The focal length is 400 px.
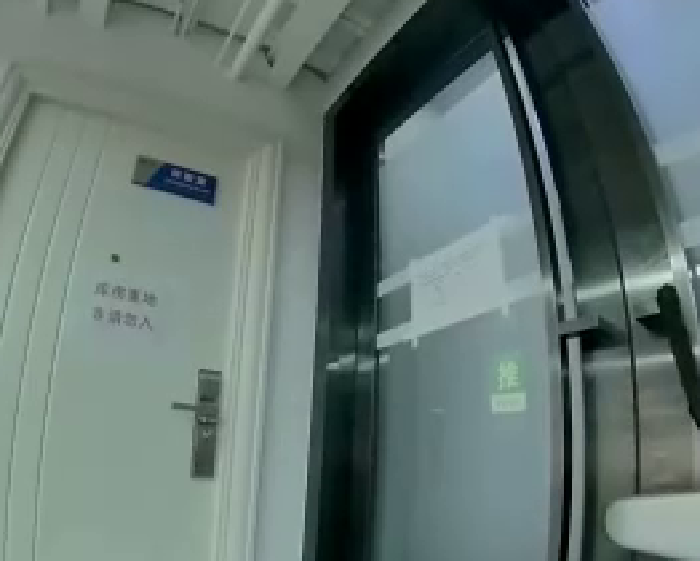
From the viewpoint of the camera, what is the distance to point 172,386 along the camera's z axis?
1085 millimetres

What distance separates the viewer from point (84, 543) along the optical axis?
2.503 ft

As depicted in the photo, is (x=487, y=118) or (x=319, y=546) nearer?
(x=319, y=546)

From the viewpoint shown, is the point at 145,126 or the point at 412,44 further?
the point at 412,44

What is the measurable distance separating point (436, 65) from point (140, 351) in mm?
1443

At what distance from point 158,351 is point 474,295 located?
0.900 metres

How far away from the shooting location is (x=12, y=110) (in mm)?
1073

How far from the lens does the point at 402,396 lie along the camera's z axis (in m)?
1.162

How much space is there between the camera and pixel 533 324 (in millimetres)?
889

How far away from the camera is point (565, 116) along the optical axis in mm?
957

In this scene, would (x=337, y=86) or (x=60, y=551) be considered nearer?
(x=60, y=551)

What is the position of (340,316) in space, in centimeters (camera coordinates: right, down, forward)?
(-3.1, 12.5, 143.9)

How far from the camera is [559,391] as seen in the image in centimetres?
69.4

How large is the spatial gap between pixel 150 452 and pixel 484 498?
0.898 m

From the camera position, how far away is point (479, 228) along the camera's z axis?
1122mm

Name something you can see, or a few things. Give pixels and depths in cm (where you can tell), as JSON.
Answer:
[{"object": "long bar handle", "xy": [677, 351]}, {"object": "white door", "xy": [86, 466], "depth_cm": 85.6}]

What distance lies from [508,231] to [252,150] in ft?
3.298

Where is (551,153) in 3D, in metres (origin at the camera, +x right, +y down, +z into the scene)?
(0.475, -0.314, 0.965)
